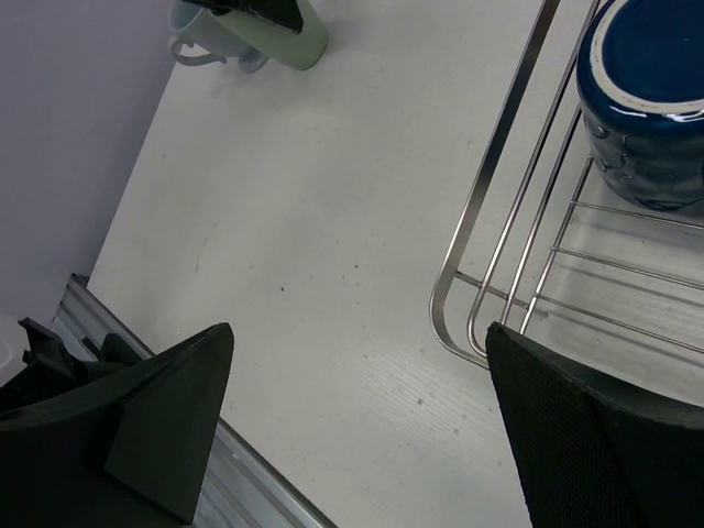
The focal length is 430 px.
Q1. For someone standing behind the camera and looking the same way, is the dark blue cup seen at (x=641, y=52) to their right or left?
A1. right

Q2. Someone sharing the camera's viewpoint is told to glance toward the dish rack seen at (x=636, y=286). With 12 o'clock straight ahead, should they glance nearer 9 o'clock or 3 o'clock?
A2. 3 o'clock

